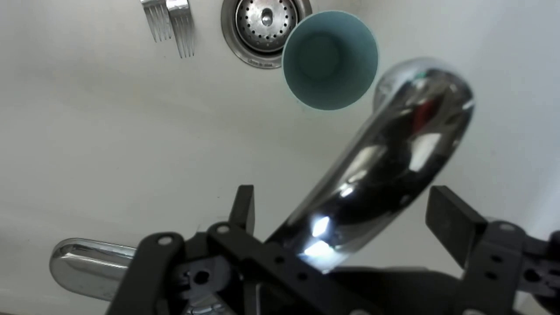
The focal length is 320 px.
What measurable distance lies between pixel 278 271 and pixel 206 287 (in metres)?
0.043

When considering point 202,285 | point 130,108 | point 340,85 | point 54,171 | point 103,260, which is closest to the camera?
point 202,285

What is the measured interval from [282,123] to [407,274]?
378 mm

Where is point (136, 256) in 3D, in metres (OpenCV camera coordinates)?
(-0.045, 0.030, 0.099)

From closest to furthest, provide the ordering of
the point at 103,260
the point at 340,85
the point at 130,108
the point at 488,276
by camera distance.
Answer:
1. the point at 488,276
2. the point at 103,260
3. the point at 340,85
4. the point at 130,108

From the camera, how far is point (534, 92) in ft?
1.421

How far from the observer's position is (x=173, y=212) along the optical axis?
0.359 m

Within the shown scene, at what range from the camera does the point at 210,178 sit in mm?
456

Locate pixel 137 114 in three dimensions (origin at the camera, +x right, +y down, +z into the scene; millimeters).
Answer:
(-197, -62, 436)

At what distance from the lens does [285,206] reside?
486 mm

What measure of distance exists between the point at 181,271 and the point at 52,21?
1.389ft

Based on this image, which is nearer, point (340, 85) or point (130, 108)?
point (340, 85)

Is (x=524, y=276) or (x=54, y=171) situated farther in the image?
(x=54, y=171)

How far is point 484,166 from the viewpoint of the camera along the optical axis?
1.556 ft

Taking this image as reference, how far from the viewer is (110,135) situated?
1.410 feet

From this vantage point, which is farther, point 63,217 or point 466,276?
point 63,217

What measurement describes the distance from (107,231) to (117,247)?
0.018 metres

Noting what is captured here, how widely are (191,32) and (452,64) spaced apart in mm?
345

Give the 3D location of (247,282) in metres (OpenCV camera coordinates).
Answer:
(-0.010, 0.036, 0.095)

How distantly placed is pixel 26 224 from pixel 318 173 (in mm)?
348

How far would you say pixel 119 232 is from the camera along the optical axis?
30.3 cm

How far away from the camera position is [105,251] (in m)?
0.294

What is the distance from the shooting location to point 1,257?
0.974ft
